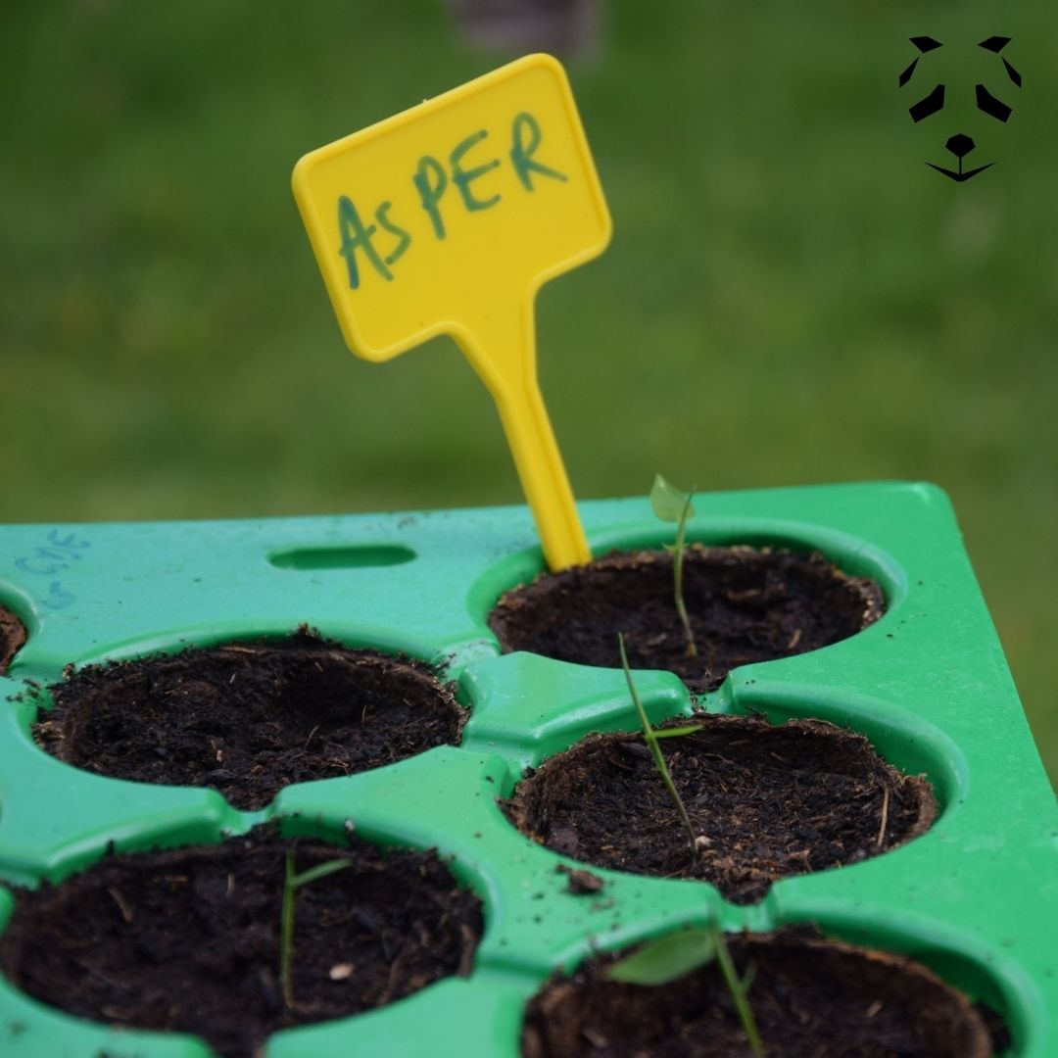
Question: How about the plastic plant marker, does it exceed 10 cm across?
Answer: No

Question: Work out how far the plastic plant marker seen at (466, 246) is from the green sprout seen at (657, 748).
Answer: 10.3 cm

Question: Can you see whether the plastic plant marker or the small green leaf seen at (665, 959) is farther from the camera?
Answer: The plastic plant marker

